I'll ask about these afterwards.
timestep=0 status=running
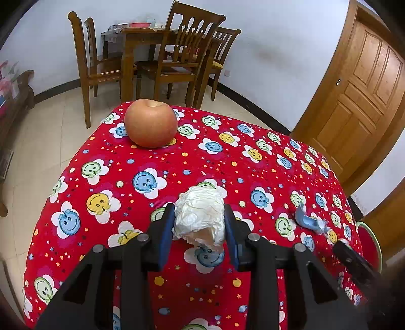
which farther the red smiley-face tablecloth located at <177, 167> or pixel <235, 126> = pixel <235, 126>
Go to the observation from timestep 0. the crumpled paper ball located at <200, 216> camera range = 100 millimeters
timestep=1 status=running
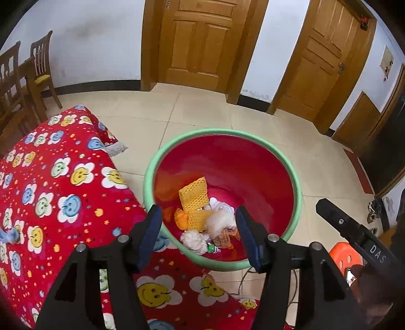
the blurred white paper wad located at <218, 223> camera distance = 376 millimeters
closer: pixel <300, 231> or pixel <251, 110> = pixel <300, 231>
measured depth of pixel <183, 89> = 1482 millimeters
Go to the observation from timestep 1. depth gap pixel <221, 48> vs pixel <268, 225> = 913 millimeters
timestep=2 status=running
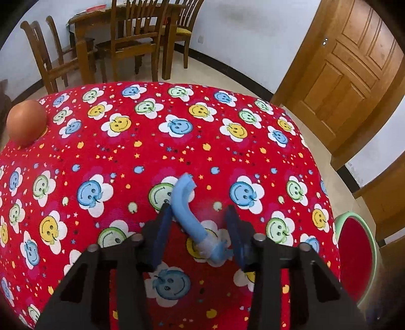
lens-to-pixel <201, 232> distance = 108 millimeters
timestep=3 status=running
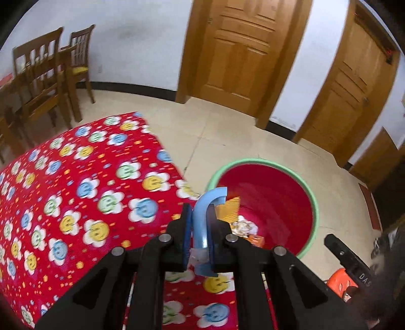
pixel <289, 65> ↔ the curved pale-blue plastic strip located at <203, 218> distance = 1485 millimeters
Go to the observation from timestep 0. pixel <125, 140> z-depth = 207 millimeters
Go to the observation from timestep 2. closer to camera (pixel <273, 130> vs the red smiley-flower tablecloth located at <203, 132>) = the red smiley-flower tablecloth located at <203, 132>
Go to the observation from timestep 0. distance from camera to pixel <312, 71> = 988 millimeters
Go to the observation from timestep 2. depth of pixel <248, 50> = 1175 millimeters
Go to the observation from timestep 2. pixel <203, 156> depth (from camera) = 159 millimeters
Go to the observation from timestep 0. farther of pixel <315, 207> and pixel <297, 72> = pixel <297, 72>
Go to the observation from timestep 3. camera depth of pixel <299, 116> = 1286 millimeters
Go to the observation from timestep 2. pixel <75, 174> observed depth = 118 millimeters
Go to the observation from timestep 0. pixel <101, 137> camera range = 200 millimeters
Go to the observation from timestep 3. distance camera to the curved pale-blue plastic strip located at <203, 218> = 101 millimeters
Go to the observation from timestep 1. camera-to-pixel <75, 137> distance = 192 millimeters
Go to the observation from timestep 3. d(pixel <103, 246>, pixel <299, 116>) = 1716 millimeters
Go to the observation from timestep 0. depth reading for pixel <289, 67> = 1165 millimeters
